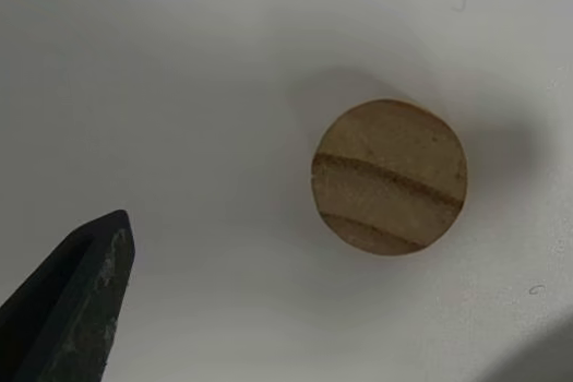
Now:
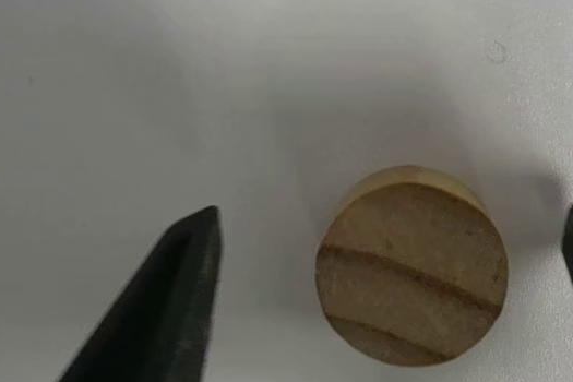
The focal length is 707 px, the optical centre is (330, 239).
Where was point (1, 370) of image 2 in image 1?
hidden
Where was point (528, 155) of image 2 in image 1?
[488, 86]
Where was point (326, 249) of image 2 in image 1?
[319, 157]
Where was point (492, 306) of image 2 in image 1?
[455, 201]
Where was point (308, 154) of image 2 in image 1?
[306, 88]
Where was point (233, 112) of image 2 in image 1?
[244, 55]
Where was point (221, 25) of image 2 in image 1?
out of view
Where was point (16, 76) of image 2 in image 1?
[67, 29]
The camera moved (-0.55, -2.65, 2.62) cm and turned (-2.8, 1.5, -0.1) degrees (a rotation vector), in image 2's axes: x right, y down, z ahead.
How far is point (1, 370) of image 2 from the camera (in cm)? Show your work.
Match in image 1: hidden, so can't triangulate
Depth ≈ 15.4 cm
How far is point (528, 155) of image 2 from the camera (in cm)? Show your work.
Match in image 1: (488, 86)
Lens distortion: small
With the camera's turn undone = (488, 86) rotated by (2.8, -1.5, 0.1) degrees = (471, 51)
Parallax in y = 51 - 155 = -104 px
Pixels from centre = 51 - 239 = -188 px
Depth = (focal length · move down - pixels from centre · move ahead) / parallax = (707 · (-2.65) - (-188) · 2.62) / (-104) = (-1873.55 - (-492.56)) / (-104) = -1380.99 / (-104) = 13.3 cm
